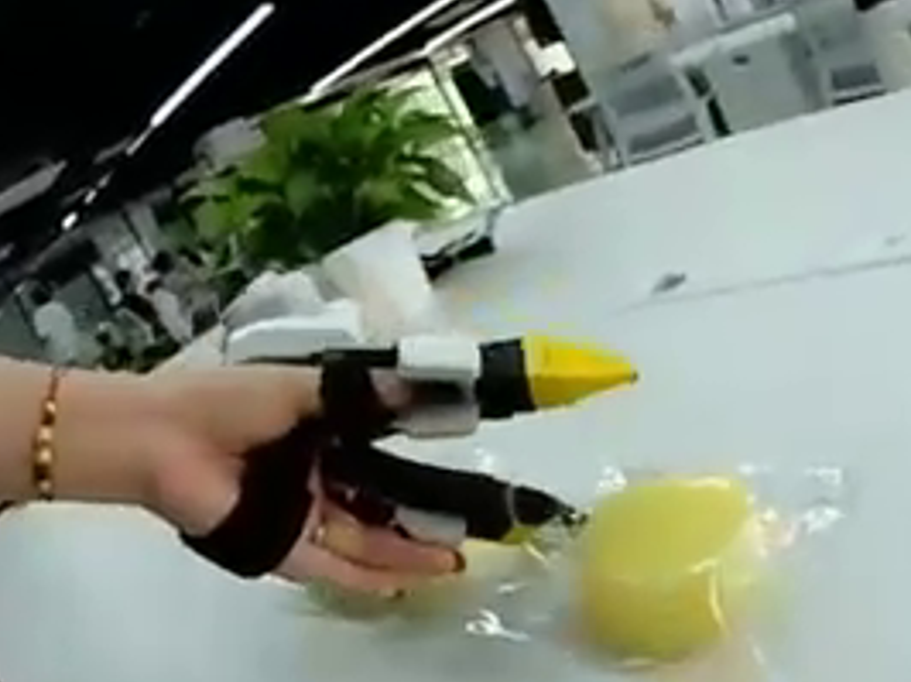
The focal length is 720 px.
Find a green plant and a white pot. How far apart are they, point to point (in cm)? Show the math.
Green plant: pixel (351, 166), depth ≈ 88.7 cm
White pot: pixel (375, 269), depth ≈ 92.7 cm
Difference in the image plane ≈ 13.1 cm
Depth difference = 92.7 - 88.7 = 4.0 cm
Straight-line distance = √(difference in the image plane² + depth difference²) = √(13.1² + 4.0²) = 13.7 cm
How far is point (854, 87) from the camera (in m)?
2.272
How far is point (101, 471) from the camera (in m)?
0.275
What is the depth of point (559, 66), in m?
5.347
